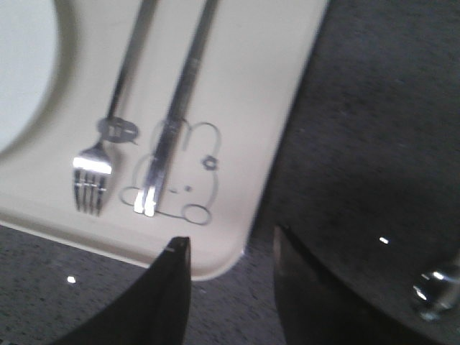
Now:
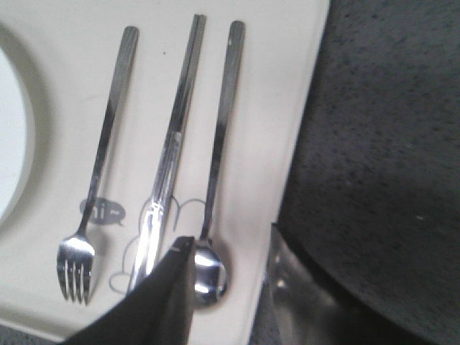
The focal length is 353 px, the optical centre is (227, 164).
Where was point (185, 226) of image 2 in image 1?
[195, 146]
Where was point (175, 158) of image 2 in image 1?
[190, 83]
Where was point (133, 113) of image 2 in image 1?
[152, 41]
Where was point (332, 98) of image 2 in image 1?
[337, 38]
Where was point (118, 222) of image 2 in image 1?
[132, 140]
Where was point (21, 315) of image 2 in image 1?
[34, 223]
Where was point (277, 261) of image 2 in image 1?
on the gripper
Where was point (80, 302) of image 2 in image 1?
[92, 212]
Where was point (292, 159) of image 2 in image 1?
[297, 91]
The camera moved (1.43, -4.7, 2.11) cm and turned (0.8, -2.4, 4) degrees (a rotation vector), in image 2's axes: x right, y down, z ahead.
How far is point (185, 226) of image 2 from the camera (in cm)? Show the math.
Match in image 1: (195, 146)
Lens distortion: small
With the camera's turn undone = (195, 146) rotated by (-0.8, 2.4, -4) degrees = (209, 153)
Shift in y = 153 - 226 = -73 px
Pixels from centre = 153 - 164 = -11 px
Depth = (focal length * move down - pixels from centre * move ahead) / shift = (353 * (-4.7) - (-11) * 2.11) / (-73) = (-1659.1 - (-23.21)) / (-73) = -1635.89 / (-73) = 22.4 cm
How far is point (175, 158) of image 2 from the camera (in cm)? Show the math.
Match in image 1: (190, 83)
Lens distortion: small
With the camera's turn undone = (190, 83) rotated by (-0.8, 2.4, -4) degrees = (200, 91)
Shift in y = 91 - 158 = -67 px
Pixels from centre = 91 - 164 = -73 px
Depth = (focal length * move down - pixels from centre * move ahead) / shift = (353 * (-4.7) - (-73) * 2.11) / (-67) = (-1659.1 - (-154.03)) / (-67) = -1505.07 / (-67) = 22.5 cm
